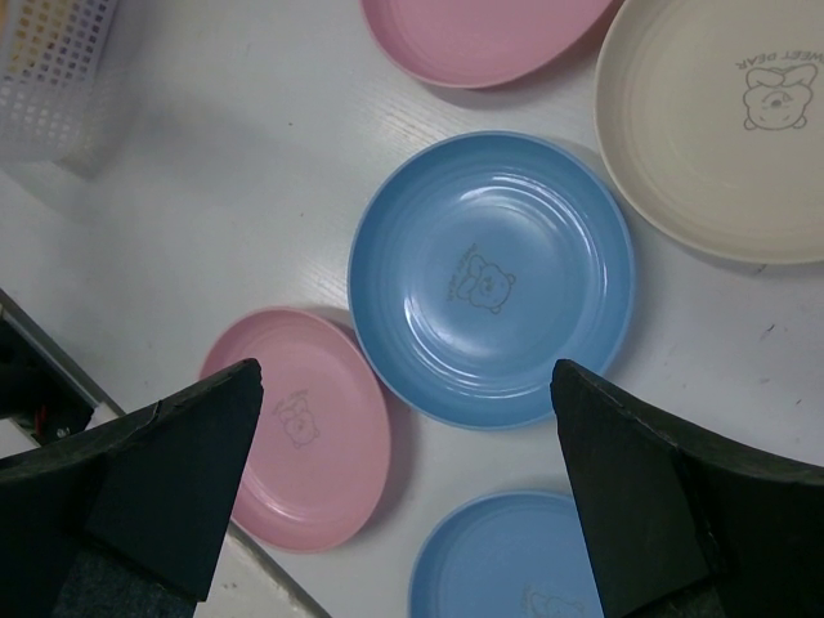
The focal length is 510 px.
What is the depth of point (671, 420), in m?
0.096
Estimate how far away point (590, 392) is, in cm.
11.5
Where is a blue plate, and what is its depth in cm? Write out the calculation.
Location: (493, 267)
Edges: (491, 133), (491, 428)
Apparent span = 428 − 133 = 295 px
Actual span ≈ 19.6 cm
Depth = focal length × actual span ÷ apparent span = 510 × 19.6 ÷ 295 = 33.9 cm
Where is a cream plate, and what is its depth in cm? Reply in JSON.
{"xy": [711, 93], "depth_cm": 29.7}
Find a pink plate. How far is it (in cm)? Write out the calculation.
Location: (316, 470)
Edges: (275, 309), (328, 548)
Apparent span = √((328 − 275)² + (548 − 309)²) = 245 px
Actual span ≈ 19.5 cm
Depth = focal length × actual span ÷ apparent span = 510 × 19.5 ÷ 245 = 40.6 cm
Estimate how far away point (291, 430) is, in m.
0.431
